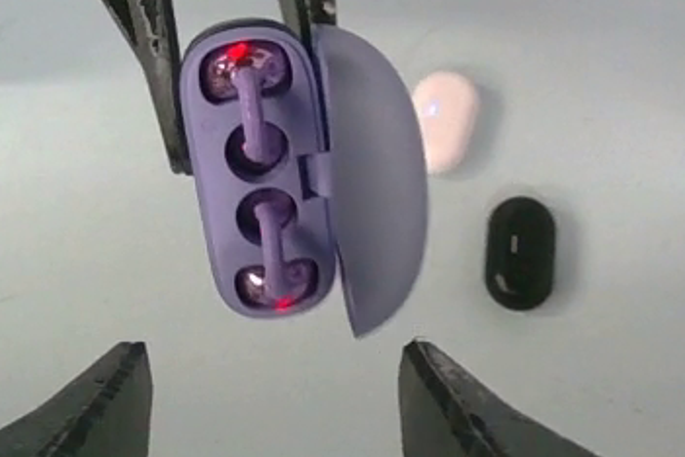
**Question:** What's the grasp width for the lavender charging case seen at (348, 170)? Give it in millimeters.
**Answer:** 46

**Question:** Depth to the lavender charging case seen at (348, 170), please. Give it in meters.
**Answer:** 0.165

